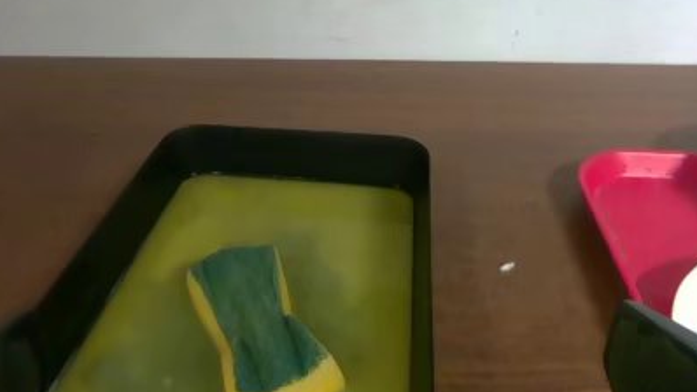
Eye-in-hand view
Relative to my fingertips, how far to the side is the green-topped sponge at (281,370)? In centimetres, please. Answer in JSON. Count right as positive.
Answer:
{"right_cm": -2.1}
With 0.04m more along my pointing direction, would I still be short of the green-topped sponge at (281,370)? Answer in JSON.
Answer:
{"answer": true}
